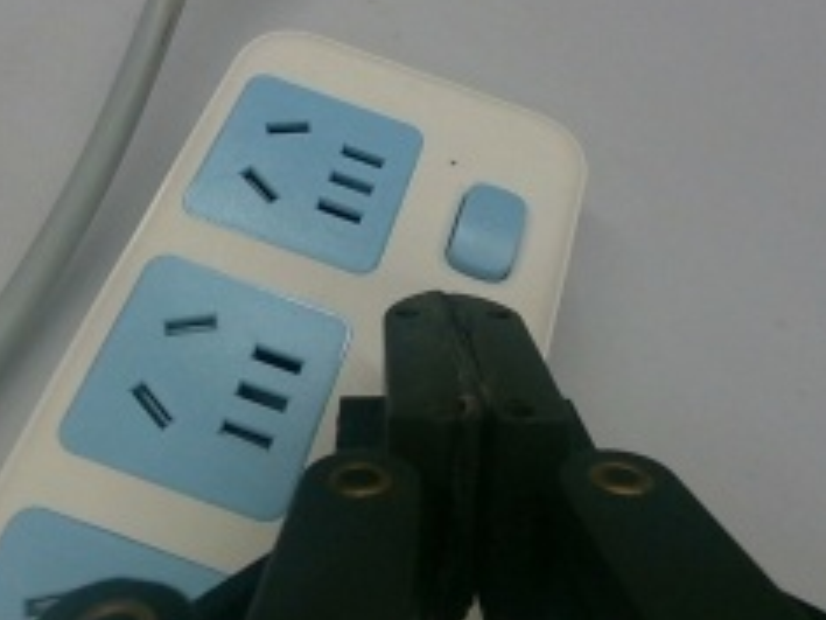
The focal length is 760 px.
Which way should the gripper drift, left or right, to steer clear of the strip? right
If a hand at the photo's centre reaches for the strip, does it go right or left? left
